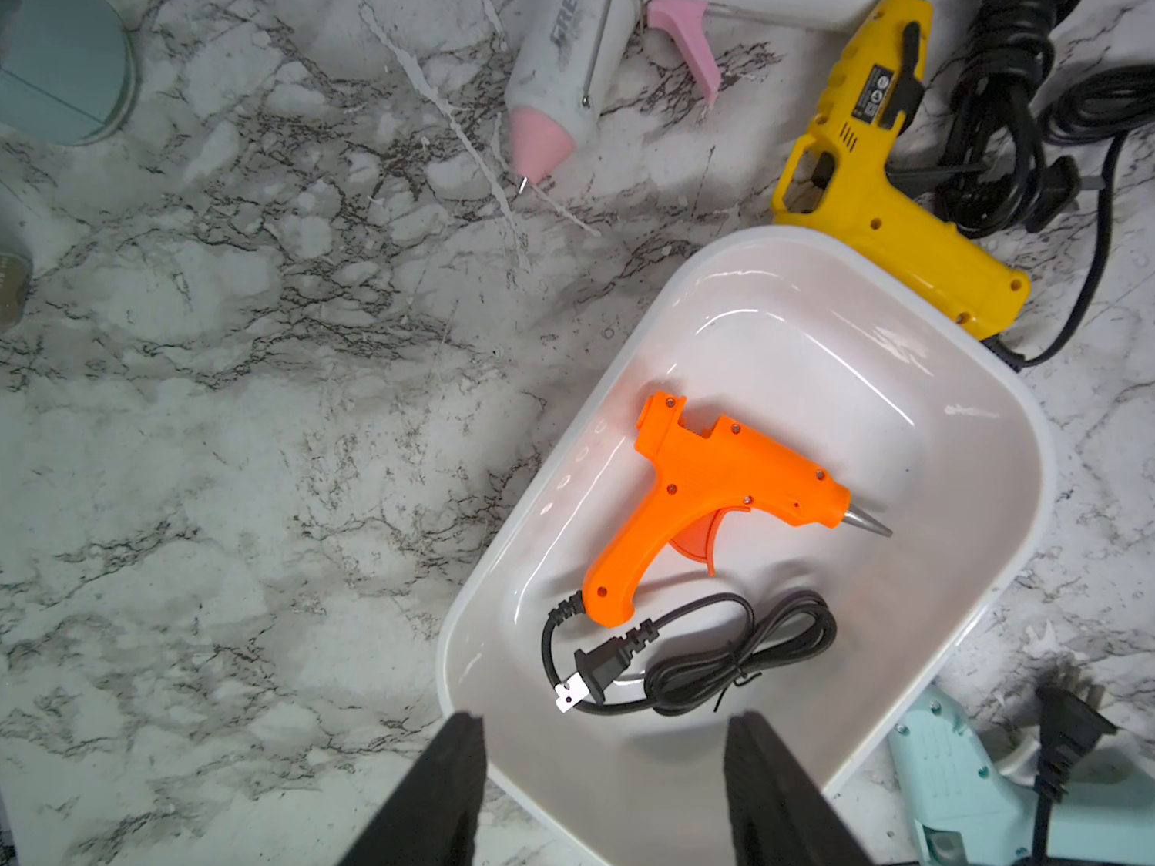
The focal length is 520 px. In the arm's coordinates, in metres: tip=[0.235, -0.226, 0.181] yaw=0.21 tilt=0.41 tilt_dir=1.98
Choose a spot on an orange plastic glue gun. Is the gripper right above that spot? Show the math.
Orange plastic glue gun: at (710, 485)
Where the gripper would land: (622, 538)
Offset right in the picture ≈ 0.040 m
Offset up in the picture ≈ 0.024 m
Picture right, in the arm's axes = (cos(yaw), sin(yaw)) = (cos(0.21), sin(0.21)) = (0.978, 0.208)
Picture up, in the arm's axes = (-sin(yaw), cos(yaw)) = (-0.208, 0.978)
Move = offset right × picture right + offset up × picture up = 0.040 × (0.978, 0.208) + 0.024 × (-0.208, 0.978) = (0.034, 0.032) m
Target = tip + move = (0.235, -0.226) + (0.034, 0.032) = (0.269, -0.194) m
Distance to move = √(0.034² + 0.032²) = 0.047 m
Lined up (within 0.02 m)? 0.047 ≥ 0.02, so no
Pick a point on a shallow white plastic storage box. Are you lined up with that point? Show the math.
Shallow white plastic storage box: at (841, 357)
Where the gripper would land: (622, 538)
Offset right in the picture ≈ 0.101 m
Offset up in the picture ≈ 0.078 m
Picture right, in the arm's axes = (cos(yaw), sin(yaw)) = (cos(0.21), sin(0.21)) = (0.978, 0.208)
Picture up, in the arm's axes = (-sin(yaw), cos(yaw)) = (-0.208, 0.978)
Move = offset right × picture right + offset up × picture up = 0.101 × (0.978, 0.208) + 0.078 × (-0.208, 0.978) = (0.083, 0.097) m
Target = tip + move = (0.235, -0.226) + (0.083, 0.097) = (0.318, -0.129) m
Distance to move = √(0.083² + 0.097²) = 0.128 m
Lined up (within 0.02 m)? 0.128 ≥ 0.02, so no
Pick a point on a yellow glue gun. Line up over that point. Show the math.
Yellow glue gun: at (898, 213)
Where the gripper would land: (622, 538)
Offset right in the picture ≈ 0.115 m
Offset up in the picture ≈ 0.131 m
Picture right, in the arm's axes = (cos(yaw), sin(yaw)) = (cos(0.21), sin(0.21)) = (0.978, 0.208)
Picture up, in the arm's axes = (-sin(yaw), cos(yaw)) = (-0.208, 0.978)
Move = offset right × picture right + offset up × picture up = 0.115 × (0.978, 0.208) + 0.131 × (-0.208, 0.978) = (0.085, 0.152) m
Target = tip + move = (0.235, -0.226) + (0.085, 0.152) = (0.320, -0.074) m
Distance to move = √(0.085² + 0.152²) = 0.174 m
Lined up to begin with (within 0.02 m)? 0.174 ≥ 0.02, so no
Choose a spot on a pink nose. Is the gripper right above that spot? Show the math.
Pink nose: at (542, 145)
Where the gripper would land: (622, 538)
Offset right in the picture ≈ -0.034 m
Offset up in the picture ≈ 0.167 m
Picture right, in the arm's axes = (cos(yaw), sin(yaw)) = (cos(0.21), sin(0.21)) = (0.978, 0.208)
Picture up, in the arm's axes = (-sin(yaw), cos(yaw)) = (-0.208, 0.978)
Move = offset right × picture right + offset up × picture up = -0.034 × (0.978, 0.208) + 0.167 × (-0.208, 0.978) = (-0.068, 0.156) m
Target = tip + move = (0.235, -0.226) + (-0.068, 0.156) = (0.167, -0.070) m
Distance to move = √((-0.068)² + 0.156²) = 0.170 m
Lined up (within 0.02 m)? 0.170 ≥ 0.02, so no
